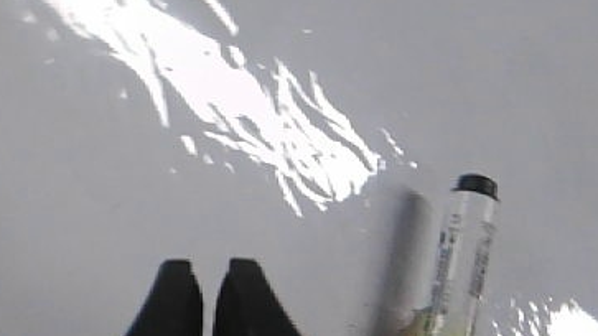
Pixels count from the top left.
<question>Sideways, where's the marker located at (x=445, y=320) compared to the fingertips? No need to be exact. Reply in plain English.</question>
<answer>The side-to-side move that centers the gripper on the marker located at (x=445, y=320) is 8 cm right.</answer>
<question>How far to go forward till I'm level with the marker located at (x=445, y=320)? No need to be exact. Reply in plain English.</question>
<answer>Along the tool axis, the marker located at (x=445, y=320) sits beyond the tool tip by 13 cm.</answer>
